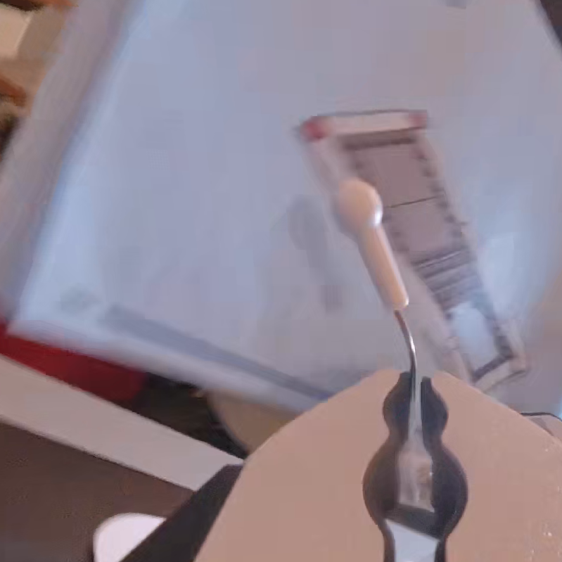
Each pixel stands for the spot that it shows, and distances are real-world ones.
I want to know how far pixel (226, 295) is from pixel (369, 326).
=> Estimated: 0.04 m.
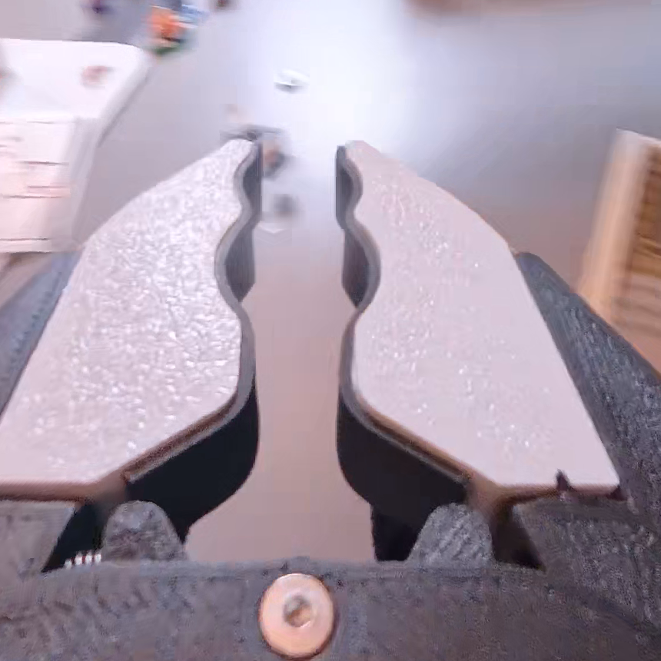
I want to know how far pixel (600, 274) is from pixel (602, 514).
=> Estimated: 0.19 m.
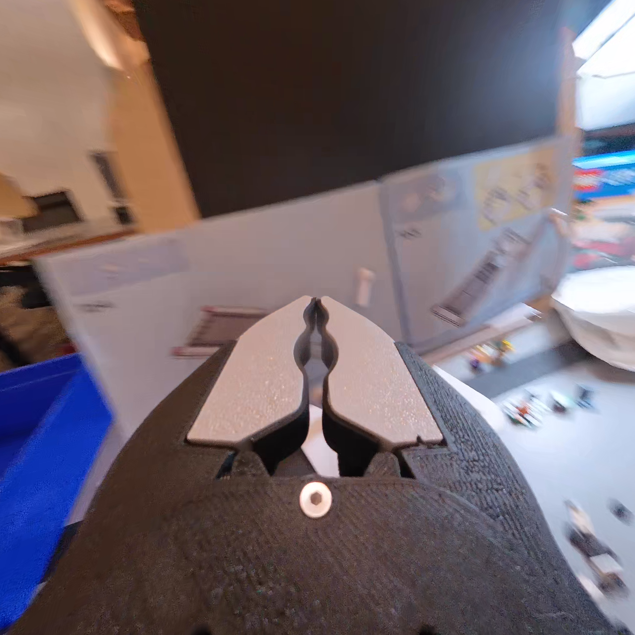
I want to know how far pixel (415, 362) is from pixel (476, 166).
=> Estimated: 0.18 m.
